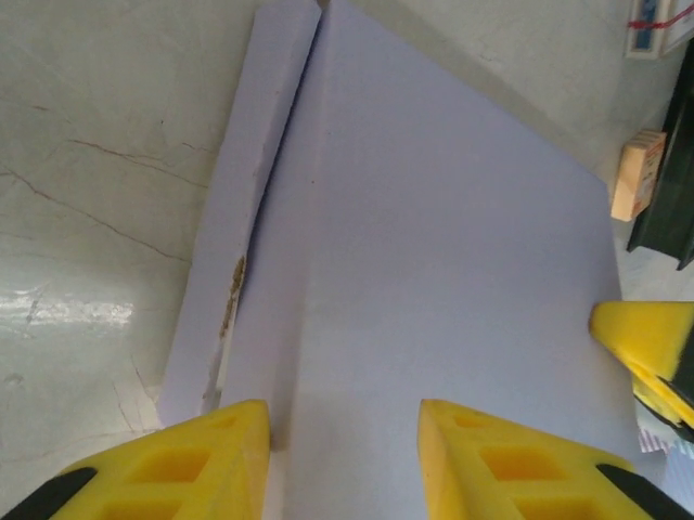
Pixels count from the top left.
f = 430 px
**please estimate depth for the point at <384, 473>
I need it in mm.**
about 109 millimetres

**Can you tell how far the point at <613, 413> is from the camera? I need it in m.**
about 0.203 metres

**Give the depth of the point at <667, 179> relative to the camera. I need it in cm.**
about 33.1 centimetres

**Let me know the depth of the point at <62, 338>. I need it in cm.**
about 12.5 centimetres

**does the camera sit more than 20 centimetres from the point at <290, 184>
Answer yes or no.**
no

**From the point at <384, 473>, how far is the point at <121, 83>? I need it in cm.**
about 12.0 centimetres

